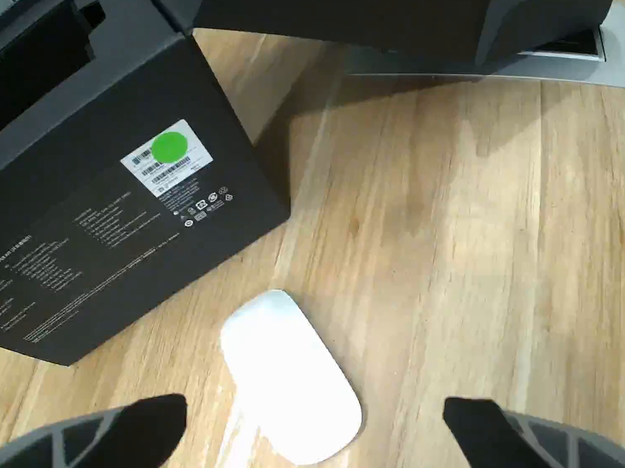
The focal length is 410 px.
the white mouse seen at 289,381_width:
6 centimetres
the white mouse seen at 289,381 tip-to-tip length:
11 centimetres
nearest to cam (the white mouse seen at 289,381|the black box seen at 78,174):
The black box
